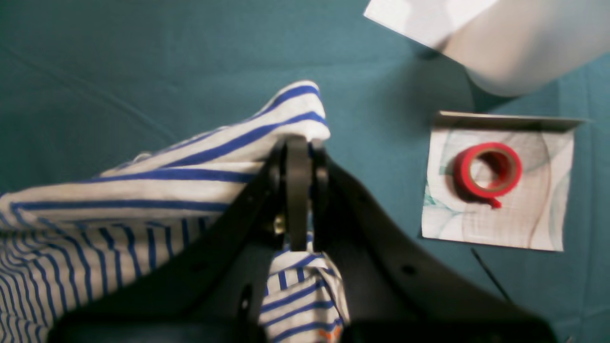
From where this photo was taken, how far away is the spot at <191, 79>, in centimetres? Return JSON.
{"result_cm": 24.2}
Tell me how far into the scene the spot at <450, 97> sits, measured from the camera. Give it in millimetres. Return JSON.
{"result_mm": 232}
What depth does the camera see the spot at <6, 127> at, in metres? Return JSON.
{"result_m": 0.251}
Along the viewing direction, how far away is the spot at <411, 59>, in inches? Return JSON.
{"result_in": 9.2}
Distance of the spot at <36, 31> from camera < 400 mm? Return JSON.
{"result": true}
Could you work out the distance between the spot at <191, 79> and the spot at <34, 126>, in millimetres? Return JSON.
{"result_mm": 164}
